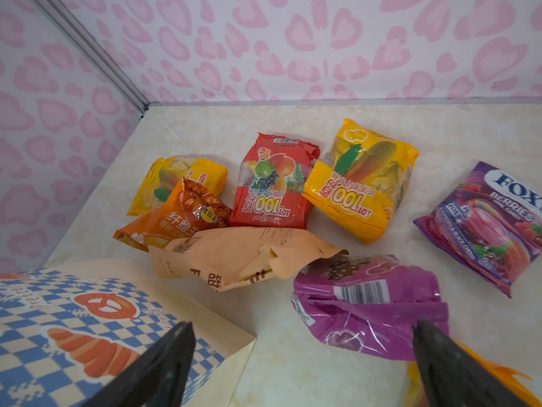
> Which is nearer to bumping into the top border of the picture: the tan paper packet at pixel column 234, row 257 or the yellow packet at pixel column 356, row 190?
The yellow packet
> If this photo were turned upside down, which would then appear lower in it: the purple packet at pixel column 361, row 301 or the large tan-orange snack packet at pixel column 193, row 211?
The large tan-orange snack packet
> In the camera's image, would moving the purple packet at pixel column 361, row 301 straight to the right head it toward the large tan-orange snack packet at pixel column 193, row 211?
No
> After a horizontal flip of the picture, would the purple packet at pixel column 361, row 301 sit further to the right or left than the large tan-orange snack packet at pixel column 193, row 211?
Left
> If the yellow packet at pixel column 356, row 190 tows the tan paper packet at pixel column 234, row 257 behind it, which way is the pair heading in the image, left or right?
Right
